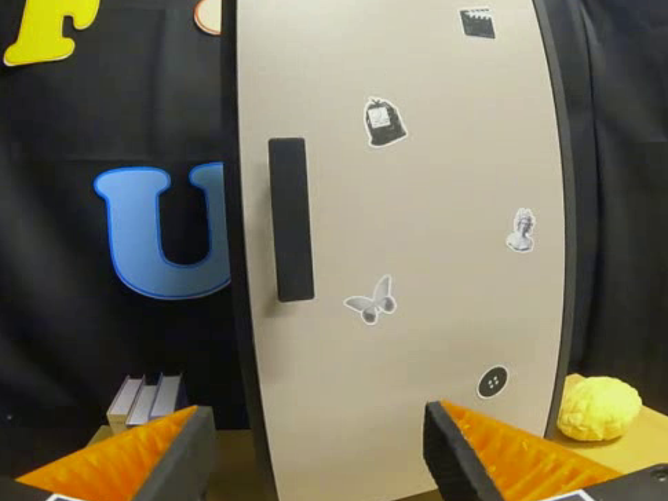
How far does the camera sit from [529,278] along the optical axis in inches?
18.00

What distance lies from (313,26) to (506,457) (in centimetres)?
39.6

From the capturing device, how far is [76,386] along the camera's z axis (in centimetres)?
82.7

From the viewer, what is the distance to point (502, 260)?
44.3 cm

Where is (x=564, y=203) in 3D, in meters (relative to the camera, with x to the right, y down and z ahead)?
(0.265, -0.055, 0.455)

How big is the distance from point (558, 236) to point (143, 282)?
0.753m

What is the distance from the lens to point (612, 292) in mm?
1069

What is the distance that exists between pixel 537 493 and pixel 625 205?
120.6cm

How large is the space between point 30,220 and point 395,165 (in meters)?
0.784

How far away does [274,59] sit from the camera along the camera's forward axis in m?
0.353

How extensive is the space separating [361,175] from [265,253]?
117mm

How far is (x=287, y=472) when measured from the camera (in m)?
0.429

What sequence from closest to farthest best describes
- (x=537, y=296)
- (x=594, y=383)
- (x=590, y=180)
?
1. (x=537, y=296)
2. (x=594, y=383)
3. (x=590, y=180)

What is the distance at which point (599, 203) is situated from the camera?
1.093 metres

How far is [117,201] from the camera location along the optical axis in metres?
0.809

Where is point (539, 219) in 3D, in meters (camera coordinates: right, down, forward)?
(0.227, -0.034, 0.448)

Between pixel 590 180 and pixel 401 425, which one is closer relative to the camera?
pixel 401 425

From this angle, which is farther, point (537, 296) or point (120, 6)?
point (120, 6)

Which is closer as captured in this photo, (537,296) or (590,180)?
(537,296)

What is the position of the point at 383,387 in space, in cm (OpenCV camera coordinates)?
(5.2, 16.2, 43.4)

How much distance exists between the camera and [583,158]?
1055 millimetres

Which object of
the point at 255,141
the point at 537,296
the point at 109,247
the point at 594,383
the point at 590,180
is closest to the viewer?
the point at 255,141

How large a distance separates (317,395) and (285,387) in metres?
0.034
